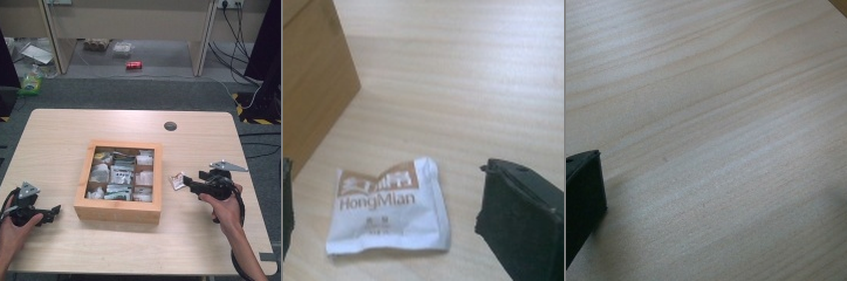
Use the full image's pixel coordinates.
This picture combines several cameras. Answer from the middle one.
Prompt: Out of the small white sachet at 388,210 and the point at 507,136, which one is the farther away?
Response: the point at 507,136

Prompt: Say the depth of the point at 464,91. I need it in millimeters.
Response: 223 millimeters

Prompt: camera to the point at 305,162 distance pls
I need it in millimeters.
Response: 197 millimeters

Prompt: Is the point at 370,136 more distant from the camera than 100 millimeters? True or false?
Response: true

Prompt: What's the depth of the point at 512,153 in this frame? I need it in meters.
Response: 0.189 meters

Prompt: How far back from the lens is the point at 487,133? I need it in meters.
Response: 0.199 meters

